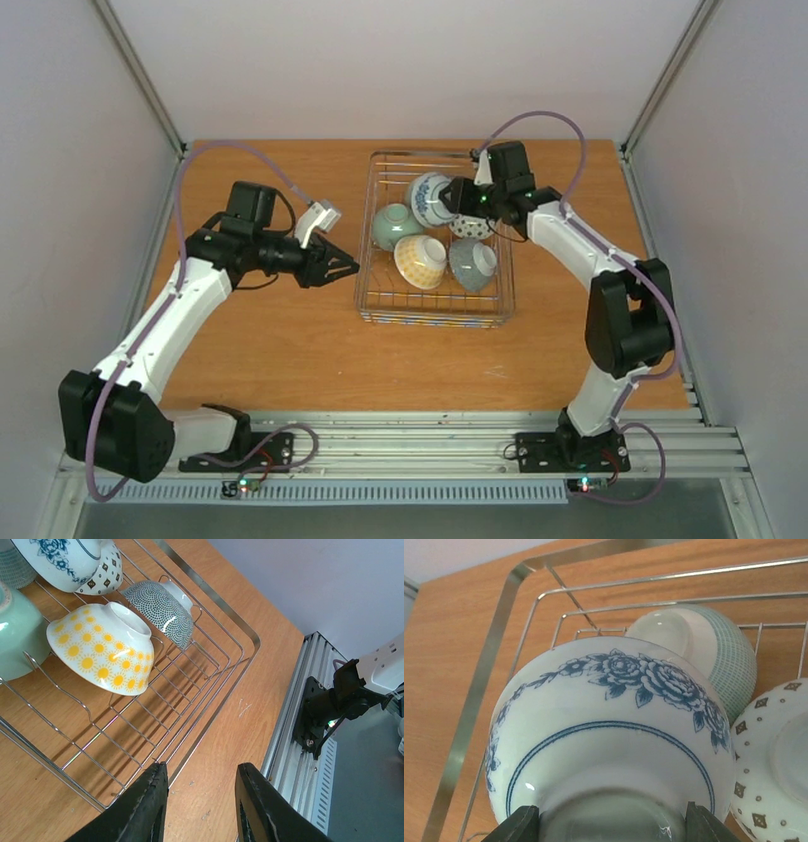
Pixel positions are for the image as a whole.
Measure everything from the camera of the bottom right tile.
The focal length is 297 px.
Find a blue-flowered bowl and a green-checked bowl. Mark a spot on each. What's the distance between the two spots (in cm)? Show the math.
Blue-flowered bowl: pixel (611, 735), depth ~ 8.7 cm
Green-checked bowl: pixel (724, 652), depth ~ 18.6 cm
Offset in the image plane ~ 8.6 cm
Depth offset = 18.6 - 8.7 = 9.9 cm
Distance = sqrt(offset in the image plane**2 + depth offset**2) = sqrt(8.6**2 + 9.9**2) = 13.1 cm
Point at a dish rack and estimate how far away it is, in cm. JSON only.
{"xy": [475, 696], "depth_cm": 23.7}
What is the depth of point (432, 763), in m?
0.435
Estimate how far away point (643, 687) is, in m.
0.094
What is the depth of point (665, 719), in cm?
9.1
